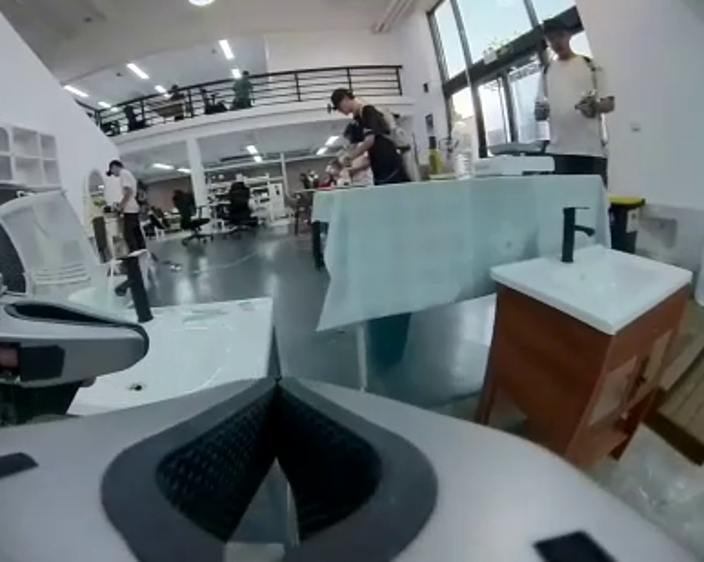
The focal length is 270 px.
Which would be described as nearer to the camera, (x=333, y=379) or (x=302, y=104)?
(x=333, y=379)

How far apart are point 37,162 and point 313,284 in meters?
3.14

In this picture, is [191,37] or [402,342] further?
[191,37]

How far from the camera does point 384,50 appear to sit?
500.1 centimetres

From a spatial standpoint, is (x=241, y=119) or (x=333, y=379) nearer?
(x=333, y=379)

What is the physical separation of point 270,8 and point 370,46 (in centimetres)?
234.4

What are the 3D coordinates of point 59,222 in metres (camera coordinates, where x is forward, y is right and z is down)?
(0.610, -1.031, -0.181)

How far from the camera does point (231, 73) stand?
4.59 meters

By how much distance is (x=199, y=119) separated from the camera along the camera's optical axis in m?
4.57

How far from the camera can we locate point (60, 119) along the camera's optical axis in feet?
5.71

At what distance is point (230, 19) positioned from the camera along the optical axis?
356.7 centimetres

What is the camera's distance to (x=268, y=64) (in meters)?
4.52

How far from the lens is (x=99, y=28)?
2.36 m

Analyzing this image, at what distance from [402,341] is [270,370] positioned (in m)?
0.85

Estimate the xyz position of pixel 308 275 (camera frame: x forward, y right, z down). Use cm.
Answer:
(246.3, -39.1, -4.7)

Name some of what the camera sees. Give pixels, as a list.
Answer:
- wooden cabinet [581,370]

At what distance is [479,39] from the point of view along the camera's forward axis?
135.09 inches

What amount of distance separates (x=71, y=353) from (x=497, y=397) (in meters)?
1.25
